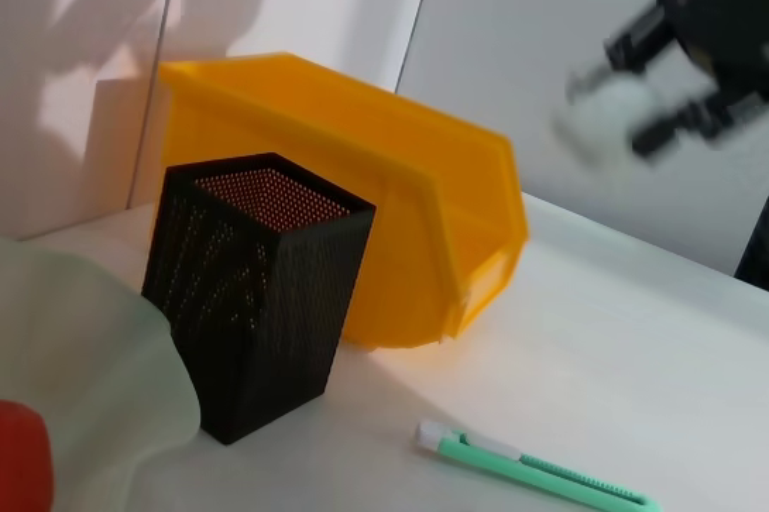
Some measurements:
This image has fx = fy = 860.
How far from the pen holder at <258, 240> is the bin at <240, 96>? 143 mm
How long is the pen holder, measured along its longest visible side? 138 mm
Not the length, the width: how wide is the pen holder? 96 mm
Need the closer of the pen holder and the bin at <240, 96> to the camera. The pen holder
